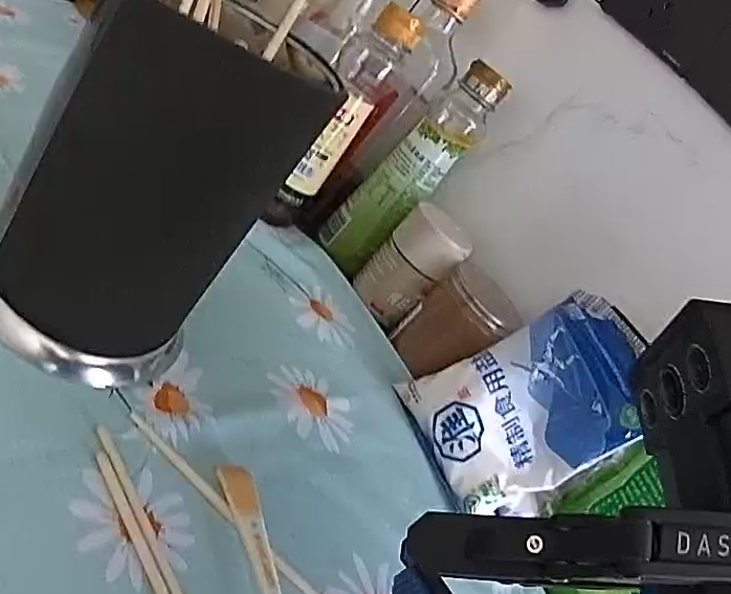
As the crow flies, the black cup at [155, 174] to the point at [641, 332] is 14.3 inches.
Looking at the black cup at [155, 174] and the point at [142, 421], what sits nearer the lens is the black cup at [155, 174].
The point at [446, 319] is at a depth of 18.0 inches.
